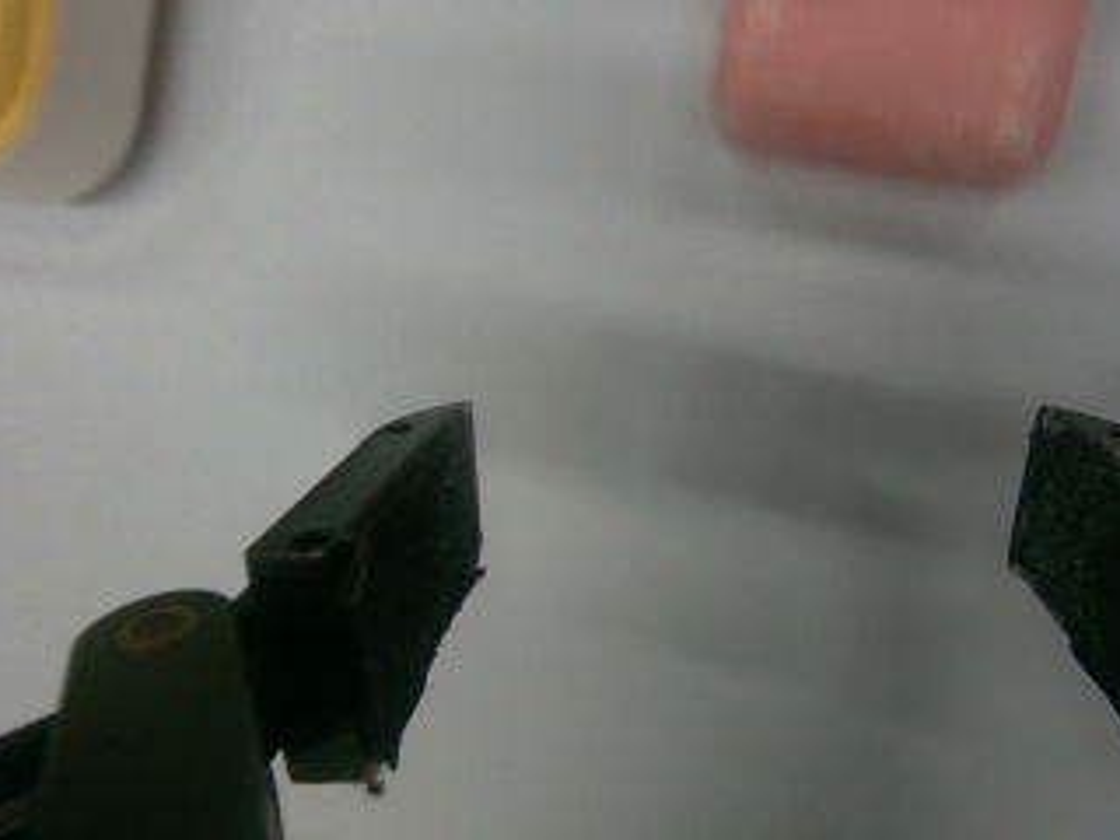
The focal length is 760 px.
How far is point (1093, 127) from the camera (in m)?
0.13
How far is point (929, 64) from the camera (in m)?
0.11
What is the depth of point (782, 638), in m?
0.14
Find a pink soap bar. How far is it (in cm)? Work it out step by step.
Pixel: (911, 89)
Edge pixels: (715, 92), (1069, 92)
Span in the image = 1069 - 715 = 354 px
Physical span ~ 5.0 cm
Distance from the camera = focal length * physical span / span in the image = 760 * 5.0 / 354 = 10.7 cm
